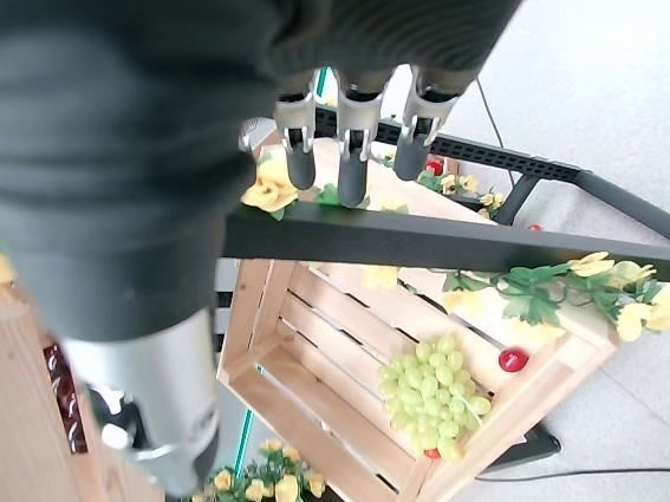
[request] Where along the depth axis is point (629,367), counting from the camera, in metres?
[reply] roughly 0.848m
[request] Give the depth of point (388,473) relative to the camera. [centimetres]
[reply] roughly 63.4cm
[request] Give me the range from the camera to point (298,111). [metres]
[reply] roughly 0.159m
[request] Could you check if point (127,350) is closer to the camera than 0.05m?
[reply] no
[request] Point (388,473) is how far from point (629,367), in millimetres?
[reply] roughly 595mm
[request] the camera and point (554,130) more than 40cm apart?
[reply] yes
